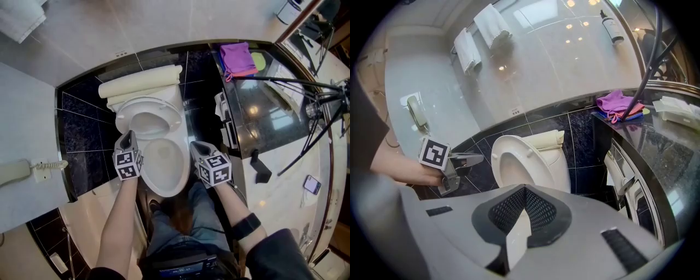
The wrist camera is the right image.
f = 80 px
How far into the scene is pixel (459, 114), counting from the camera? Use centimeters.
53.5 centimetres
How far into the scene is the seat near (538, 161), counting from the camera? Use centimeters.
32.5 centimetres
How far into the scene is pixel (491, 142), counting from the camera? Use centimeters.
72.1 centimetres
